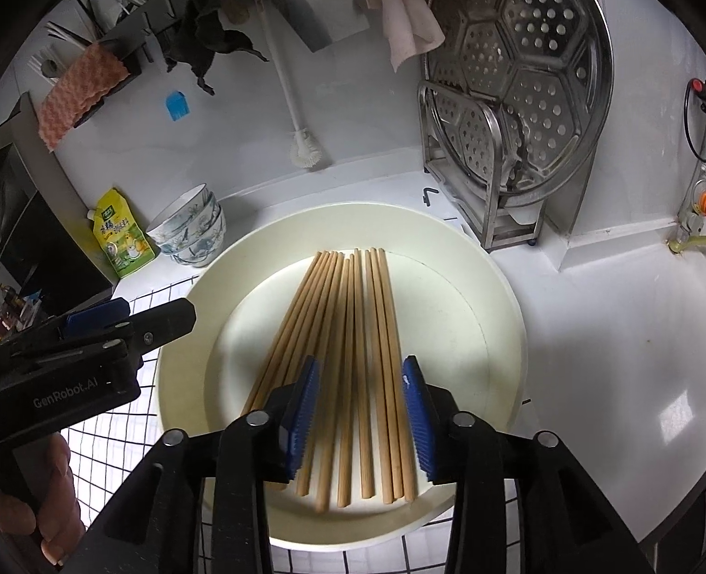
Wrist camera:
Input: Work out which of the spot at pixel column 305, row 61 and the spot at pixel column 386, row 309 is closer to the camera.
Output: The spot at pixel column 386, row 309.
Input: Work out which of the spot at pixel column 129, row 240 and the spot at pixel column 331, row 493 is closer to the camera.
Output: The spot at pixel column 331, row 493.
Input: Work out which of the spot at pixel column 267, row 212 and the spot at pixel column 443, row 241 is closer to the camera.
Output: The spot at pixel column 443, row 241.
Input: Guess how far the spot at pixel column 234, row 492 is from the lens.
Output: 1.8 in.
